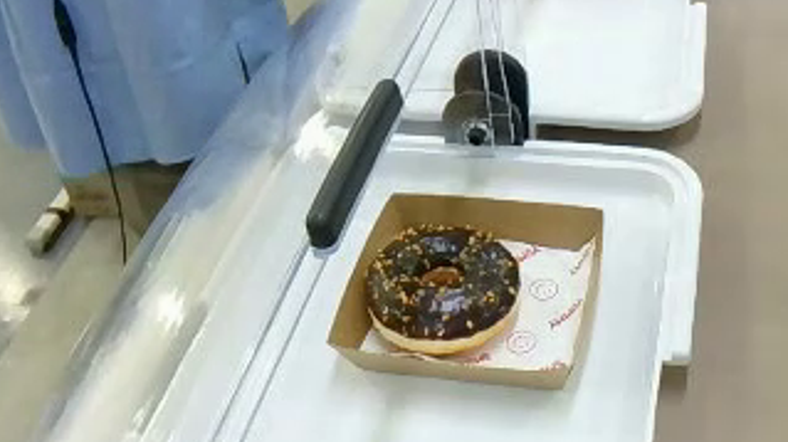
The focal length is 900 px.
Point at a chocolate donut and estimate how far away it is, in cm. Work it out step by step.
Position in the image: (443, 280)
Endpoints: (366, 290), (517, 290)
Span in the image = 517 − 366 = 151 px
True span ≈ 9.2 cm
Depth = focal length × true span / span in the image = 900 × 9.2 / 151 = 54.8 cm
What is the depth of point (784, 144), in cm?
71.2
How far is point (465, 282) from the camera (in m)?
0.541
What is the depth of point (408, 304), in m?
0.533
